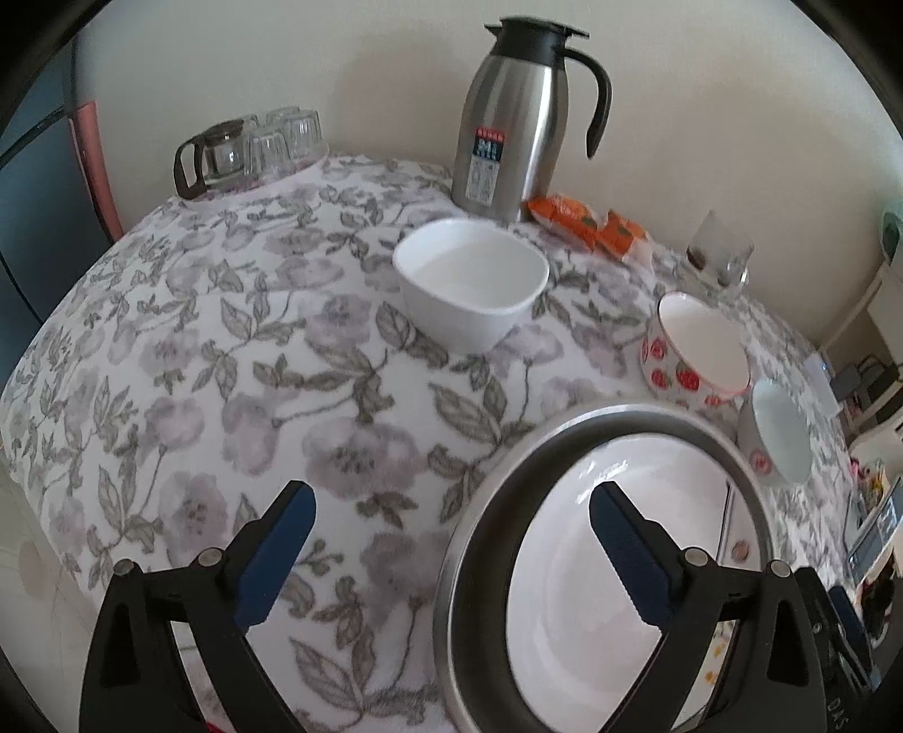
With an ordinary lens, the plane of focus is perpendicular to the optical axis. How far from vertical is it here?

53 degrees

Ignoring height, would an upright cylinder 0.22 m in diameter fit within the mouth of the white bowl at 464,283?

No

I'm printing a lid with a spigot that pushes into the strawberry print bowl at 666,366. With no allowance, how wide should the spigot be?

0.11 m

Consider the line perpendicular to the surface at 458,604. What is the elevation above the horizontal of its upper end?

88 degrees

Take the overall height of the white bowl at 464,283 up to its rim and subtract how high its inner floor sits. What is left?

0.06 m

